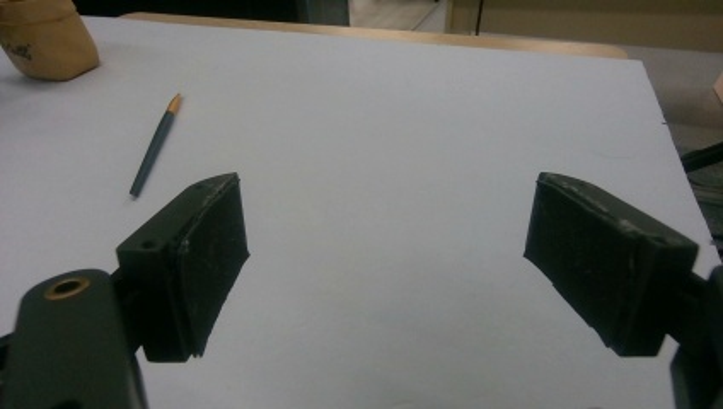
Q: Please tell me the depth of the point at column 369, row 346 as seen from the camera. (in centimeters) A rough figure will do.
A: 16
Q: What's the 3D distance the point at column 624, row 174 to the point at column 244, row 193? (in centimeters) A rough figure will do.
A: 24
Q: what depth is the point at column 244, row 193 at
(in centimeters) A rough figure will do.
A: 24
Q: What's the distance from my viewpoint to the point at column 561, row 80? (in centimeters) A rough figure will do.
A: 33
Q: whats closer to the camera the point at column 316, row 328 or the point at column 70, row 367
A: point at column 70, row 367
